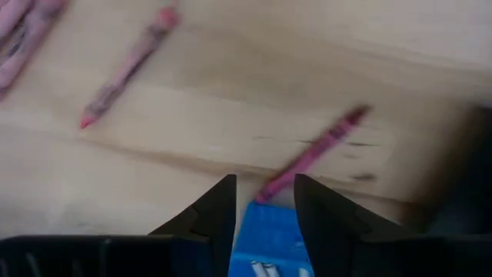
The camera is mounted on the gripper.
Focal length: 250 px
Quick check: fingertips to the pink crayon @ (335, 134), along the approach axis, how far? 4.6 centimeters
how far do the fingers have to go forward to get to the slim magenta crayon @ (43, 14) 4.4 centimeters
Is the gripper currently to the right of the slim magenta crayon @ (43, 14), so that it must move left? yes
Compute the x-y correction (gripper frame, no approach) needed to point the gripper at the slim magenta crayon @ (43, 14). left by 11.3 centimeters, up by 7.2 centimeters
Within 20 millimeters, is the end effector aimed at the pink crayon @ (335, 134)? no
